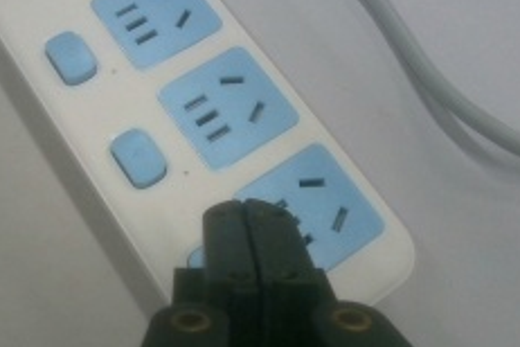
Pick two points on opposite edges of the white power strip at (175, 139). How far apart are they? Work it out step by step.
Real span ≈ 7.0 cm
Endpoints: (102, 198), (271, 63)
Span in the image = √((271 - 102)² + (198 - 63)²) = 216 px
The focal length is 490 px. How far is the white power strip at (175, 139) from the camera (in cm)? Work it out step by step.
Distance from the camera = focal length × real span / span in the image = 490 × 7.0 / 216 = 15.9 cm
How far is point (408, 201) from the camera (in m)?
0.18
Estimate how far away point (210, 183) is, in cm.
14.7
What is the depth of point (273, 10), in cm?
20.1
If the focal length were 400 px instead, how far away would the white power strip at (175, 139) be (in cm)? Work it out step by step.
Distance from the camera = focal length × real span / span in the image = 400 × 7.0 / 216 = 13.0 cm
